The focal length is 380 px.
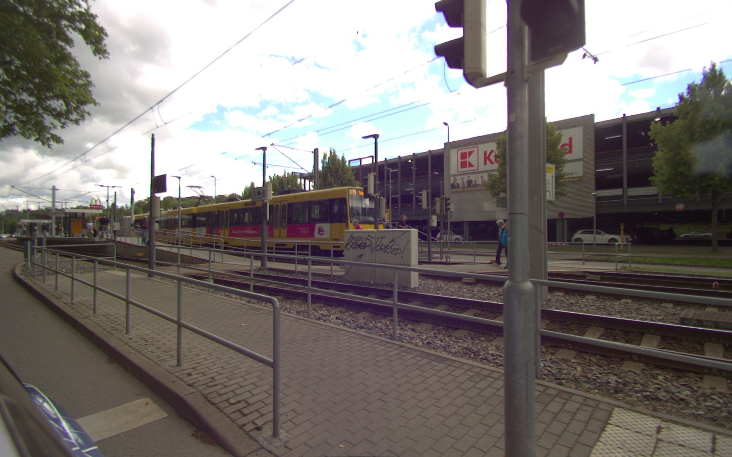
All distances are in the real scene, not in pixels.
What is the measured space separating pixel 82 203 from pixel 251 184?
75.0 ft

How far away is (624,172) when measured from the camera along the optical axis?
3256 cm

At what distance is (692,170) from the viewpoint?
21918 millimetres

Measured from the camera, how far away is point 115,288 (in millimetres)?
9133

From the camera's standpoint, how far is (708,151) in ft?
71.1

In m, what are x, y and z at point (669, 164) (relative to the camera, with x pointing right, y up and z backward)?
(19.51, 3.84, -23.99)

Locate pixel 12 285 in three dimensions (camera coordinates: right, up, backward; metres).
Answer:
(-10.16, -1.64, -11.11)

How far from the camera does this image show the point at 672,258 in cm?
2006

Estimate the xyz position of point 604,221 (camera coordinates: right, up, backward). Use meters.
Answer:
(29.92, 0.68, -46.68)

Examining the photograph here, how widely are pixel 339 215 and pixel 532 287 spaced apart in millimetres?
10557

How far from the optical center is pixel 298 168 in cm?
2643

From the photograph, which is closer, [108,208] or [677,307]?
[677,307]

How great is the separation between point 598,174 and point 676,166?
44.4ft

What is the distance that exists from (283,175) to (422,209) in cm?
3755

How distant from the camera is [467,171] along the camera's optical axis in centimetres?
4244

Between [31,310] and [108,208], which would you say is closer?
[31,310]

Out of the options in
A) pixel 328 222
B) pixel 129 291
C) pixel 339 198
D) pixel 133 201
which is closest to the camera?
pixel 129 291

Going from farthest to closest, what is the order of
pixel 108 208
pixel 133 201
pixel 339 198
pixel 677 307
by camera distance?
1. pixel 133 201
2. pixel 108 208
3. pixel 339 198
4. pixel 677 307

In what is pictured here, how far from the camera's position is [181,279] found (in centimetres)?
1098

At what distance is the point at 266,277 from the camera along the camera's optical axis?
36.8 ft

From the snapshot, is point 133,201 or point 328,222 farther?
point 133,201

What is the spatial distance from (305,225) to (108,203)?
20863mm

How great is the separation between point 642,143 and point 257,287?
42.7m
